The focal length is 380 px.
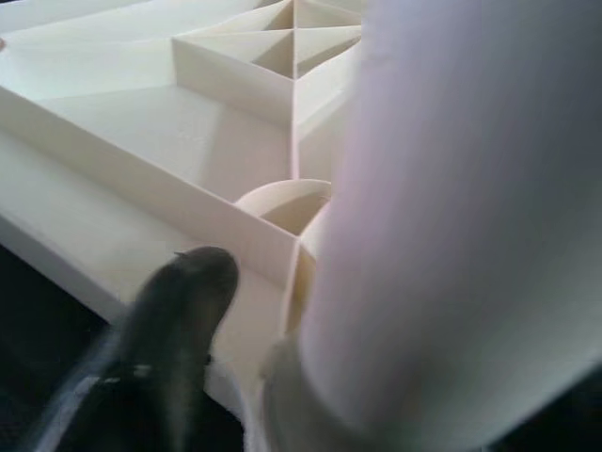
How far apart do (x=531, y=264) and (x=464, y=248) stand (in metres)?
0.01

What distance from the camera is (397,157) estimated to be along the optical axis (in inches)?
3.37

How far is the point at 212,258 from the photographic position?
88 mm

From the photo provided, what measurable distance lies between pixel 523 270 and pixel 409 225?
3.0 centimetres

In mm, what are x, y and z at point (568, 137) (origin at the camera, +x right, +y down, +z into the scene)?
(44, -14, 62)

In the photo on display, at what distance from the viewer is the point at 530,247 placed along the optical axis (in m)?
0.08

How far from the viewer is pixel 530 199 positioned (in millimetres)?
65

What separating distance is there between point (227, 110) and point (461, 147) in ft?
0.66

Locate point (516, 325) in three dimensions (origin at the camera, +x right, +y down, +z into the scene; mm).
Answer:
(52, 25, 90)

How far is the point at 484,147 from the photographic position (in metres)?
0.07

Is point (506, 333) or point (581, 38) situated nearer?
point (581, 38)

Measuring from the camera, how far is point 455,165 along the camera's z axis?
73 mm

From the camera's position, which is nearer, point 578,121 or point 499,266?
point 578,121

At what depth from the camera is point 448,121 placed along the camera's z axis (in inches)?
2.89

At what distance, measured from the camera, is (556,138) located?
62mm

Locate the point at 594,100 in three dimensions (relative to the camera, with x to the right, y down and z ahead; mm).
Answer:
(47, -19, 60)

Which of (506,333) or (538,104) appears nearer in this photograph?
(538,104)

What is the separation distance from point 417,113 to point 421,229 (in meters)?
0.03

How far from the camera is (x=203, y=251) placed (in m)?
0.09

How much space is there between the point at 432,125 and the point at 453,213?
0.02 meters

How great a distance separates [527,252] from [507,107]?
3.5cm
